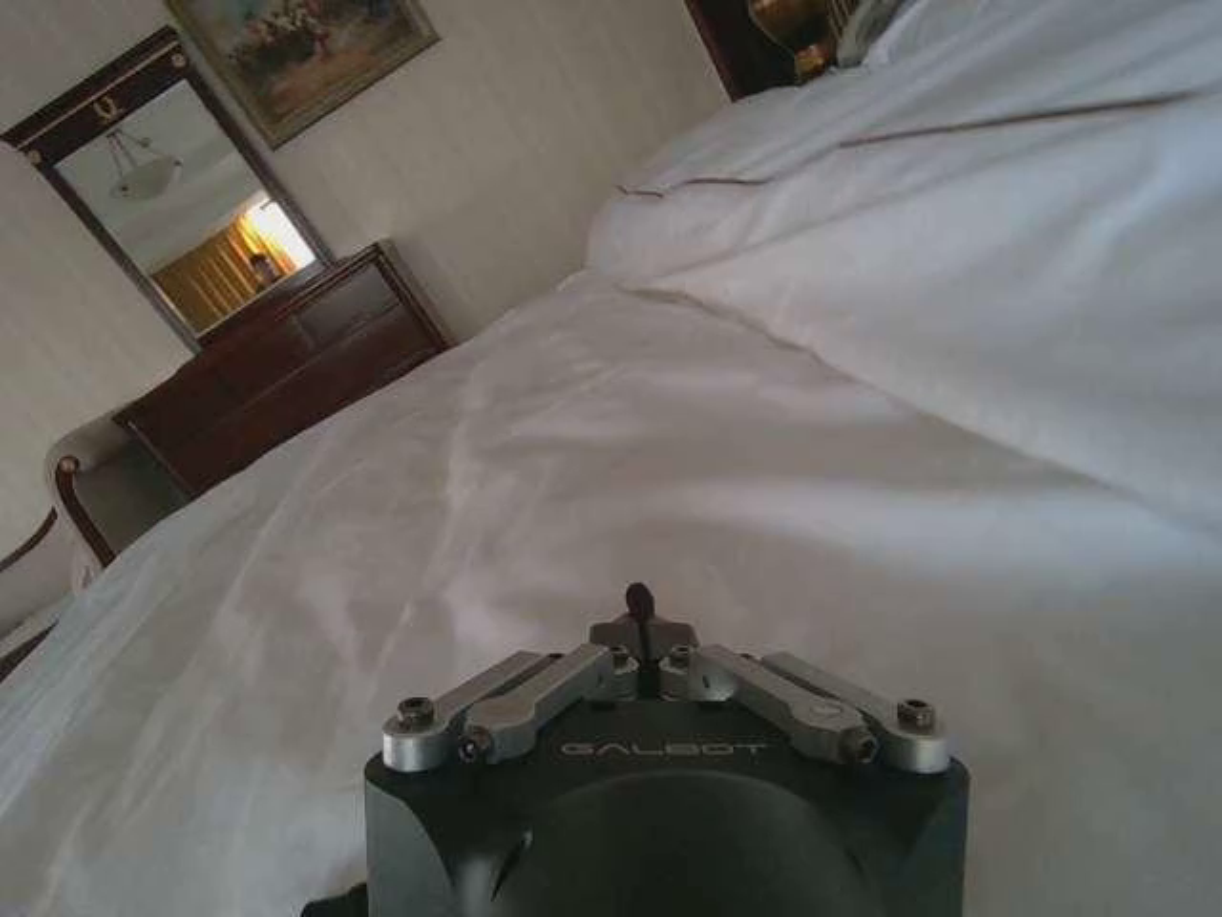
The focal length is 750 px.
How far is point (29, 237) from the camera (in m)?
2.917
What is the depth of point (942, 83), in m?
0.509
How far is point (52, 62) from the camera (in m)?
2.769
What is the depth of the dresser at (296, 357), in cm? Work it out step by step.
Real size ≈ 119.5 cm
Edges: (145, 446), (419, 286)
Size in pixels = √((419 − 145)² + (446 − 286)²) = 317 px
Depth = focal length × real size ÷ size in pixels = 750 × 119.5 ÷ 317 = 282.7 cm
